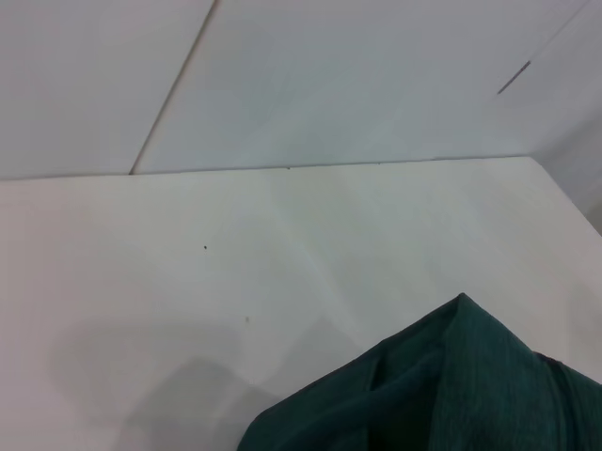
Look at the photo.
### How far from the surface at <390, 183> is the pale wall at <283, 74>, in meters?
0.226 meters

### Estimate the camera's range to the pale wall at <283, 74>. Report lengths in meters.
0.389 meters

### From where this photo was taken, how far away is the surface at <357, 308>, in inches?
17.4 inches

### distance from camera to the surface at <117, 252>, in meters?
0.355 meters

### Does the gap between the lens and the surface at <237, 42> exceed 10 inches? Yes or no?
yes

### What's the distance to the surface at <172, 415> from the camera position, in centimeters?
31.1 centimeters

